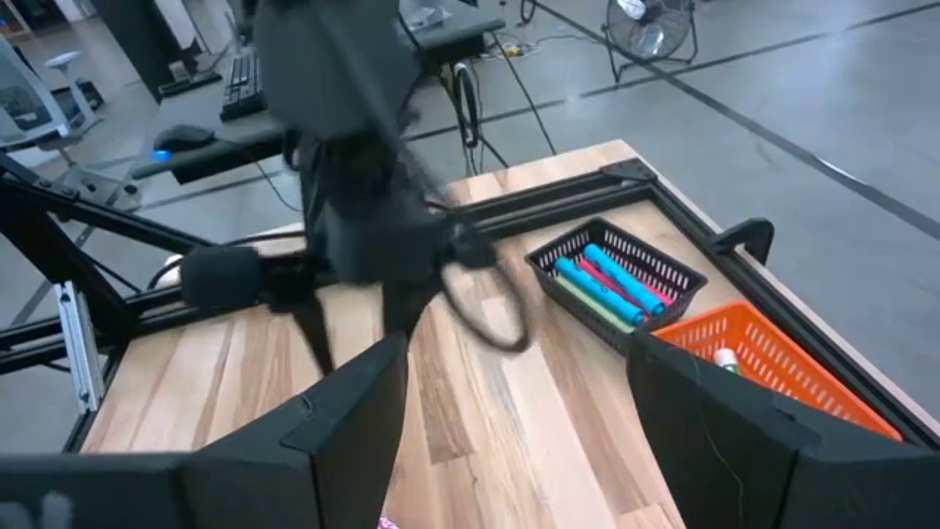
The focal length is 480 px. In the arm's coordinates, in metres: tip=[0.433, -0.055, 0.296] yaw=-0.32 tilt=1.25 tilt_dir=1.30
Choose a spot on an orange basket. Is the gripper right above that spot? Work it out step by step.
Orange basket: at (779, 366)
Going straight down, the gripper lands: below the image
Error right in the image ≈ 0.217 m
Error up in the image ≈ 0.186 m
Image right, in the arm's axes = (cos(yaw), sin(yaw)) = (cos(-0.32), sin(-0.32)) = (0.949, -0.315)
Image up, in the arm's axes = (-sin(yaw), cos(yaw)) = (0.315, 0.949)
Move = error right * image right + error up * image up = 0.217 * (0.949, -0.315) + 0.186 * (0.315, 0.949) = (0.265, 0.108) m
Target = tip + move = (0.433, -0.055) + (0.265, 0.108) = (0.698, 0.053) m
Length of the move = sqrt(0.265^2 + 0.108^2) = 0.286 m
Lined up (within 0.02 m)? 0.286 >= 0.02, so no
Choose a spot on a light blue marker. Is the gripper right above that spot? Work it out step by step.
Light blue marker: at (651, 303)
Going straight down, the gripper lands: below the image
Error right in the image ≈ 0.134 m
Error up in the image ≈ 0.272 m
Image right, in the arm's axes = (cos(yaw), sin(yaw)) = (cos(-0.32), sin(-0.32)) = (0.949, -0.315)
Image up, in the arm's axes = (-sin(yaw), cos(yaw)) = (0.315, 0.949)
Move = error right * image right + error up * image up = 0.134 * (0.949, -0.315) + 0.272 * (0.315, 0.949) = (0.213, 0.216) m
Target = tip + move = (0.433, -0.055) + (0.213, 0.216) = (0.646, 0.161) m
Length of the move = sqrt(0.213^2 + 0.216^2) = 0.303 m
Lined up (within 0.02 m)? 0.303 >= 0.02, so no
